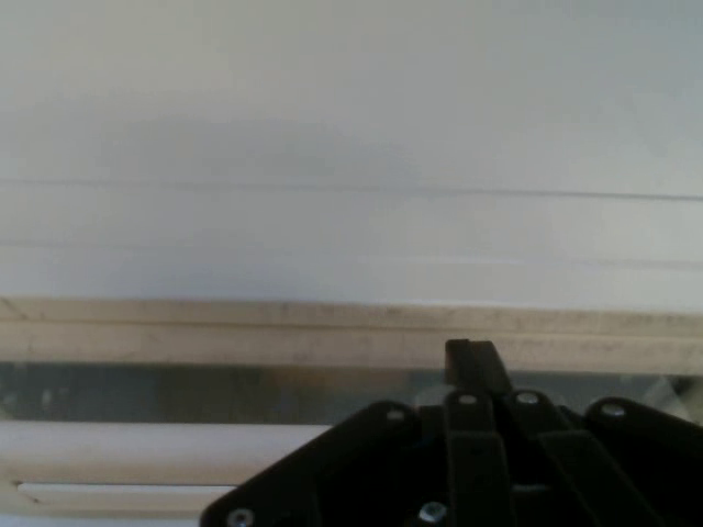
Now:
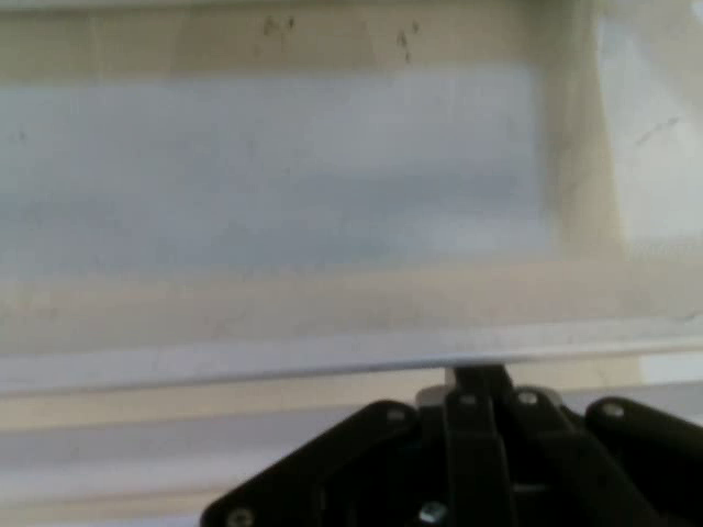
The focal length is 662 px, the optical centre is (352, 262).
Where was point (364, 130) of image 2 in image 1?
out of view
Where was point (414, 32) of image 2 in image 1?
out of view
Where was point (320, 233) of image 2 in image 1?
out of view
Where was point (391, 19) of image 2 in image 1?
out of view
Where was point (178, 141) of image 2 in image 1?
out of view
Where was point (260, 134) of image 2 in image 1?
out of view
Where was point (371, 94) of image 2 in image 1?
out of view
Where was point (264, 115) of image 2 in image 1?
out of view
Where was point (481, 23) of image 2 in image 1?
out of view
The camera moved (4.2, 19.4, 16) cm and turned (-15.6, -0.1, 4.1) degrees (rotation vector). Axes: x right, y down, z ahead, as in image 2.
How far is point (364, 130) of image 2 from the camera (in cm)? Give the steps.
In image 1: out of view, so can't triangulate
Depth ≈ 34.7 cm
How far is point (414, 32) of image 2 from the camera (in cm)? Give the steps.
In image 1: out of view, so can't triangulate
Depth ≈ 36.9 cm
